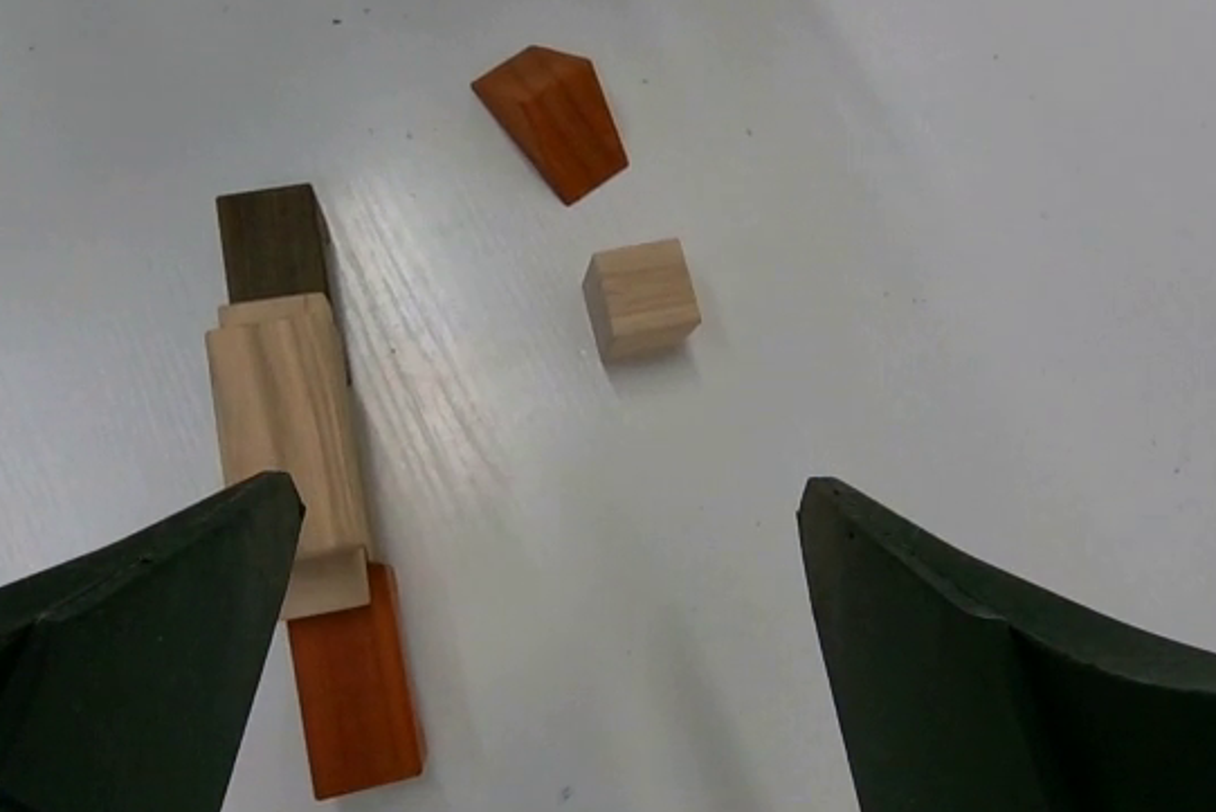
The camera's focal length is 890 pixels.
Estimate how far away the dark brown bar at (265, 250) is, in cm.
26.0
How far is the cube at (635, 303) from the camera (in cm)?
28.8
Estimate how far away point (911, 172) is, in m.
0.33
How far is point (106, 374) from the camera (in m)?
0.28
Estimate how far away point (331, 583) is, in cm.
23.6
